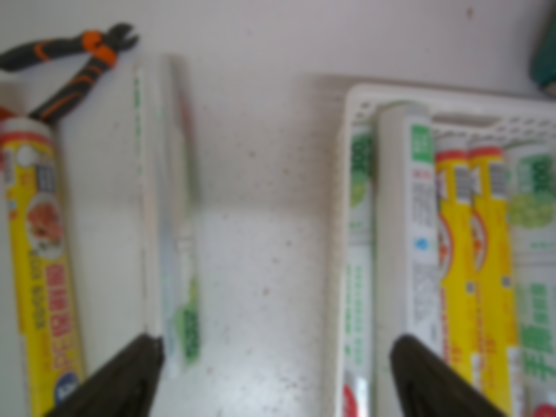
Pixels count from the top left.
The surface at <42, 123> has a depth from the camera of 0.270 m.
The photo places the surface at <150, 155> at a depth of 0.243 m.
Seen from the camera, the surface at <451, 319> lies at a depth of 0.238 m.
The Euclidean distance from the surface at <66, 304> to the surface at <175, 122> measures 0.200 m.
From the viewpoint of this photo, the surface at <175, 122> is 0.259 m away.
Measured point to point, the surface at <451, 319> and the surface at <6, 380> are 0.446 m apart.
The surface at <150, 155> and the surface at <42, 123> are 0.144 m apart.
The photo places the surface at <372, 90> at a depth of 0.223 m.
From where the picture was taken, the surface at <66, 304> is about 0.240 m away.
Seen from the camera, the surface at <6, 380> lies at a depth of 0.247 m.
